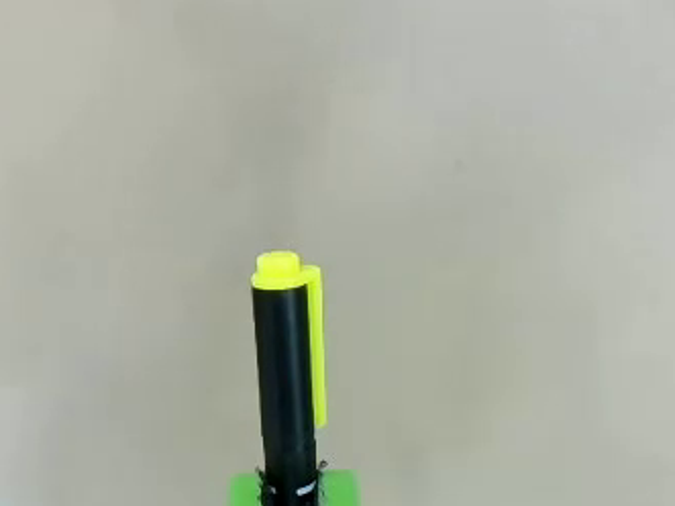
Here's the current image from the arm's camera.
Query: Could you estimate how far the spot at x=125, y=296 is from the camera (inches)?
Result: ~9 in
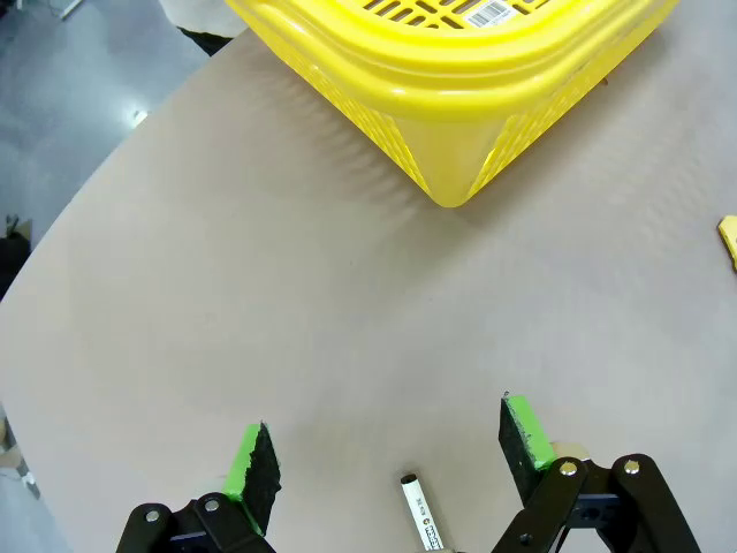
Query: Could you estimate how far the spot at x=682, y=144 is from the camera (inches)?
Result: ~9 in
